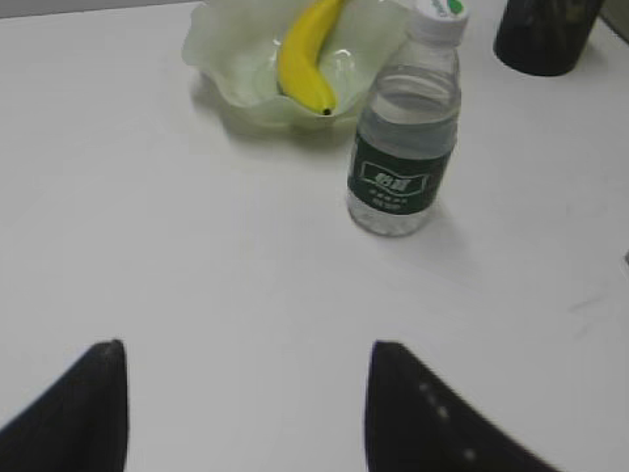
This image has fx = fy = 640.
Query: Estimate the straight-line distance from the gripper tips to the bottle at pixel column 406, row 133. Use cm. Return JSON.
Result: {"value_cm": 31.2}
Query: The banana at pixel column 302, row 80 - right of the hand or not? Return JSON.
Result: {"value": true}
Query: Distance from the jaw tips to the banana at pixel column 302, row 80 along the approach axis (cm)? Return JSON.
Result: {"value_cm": 42.9}
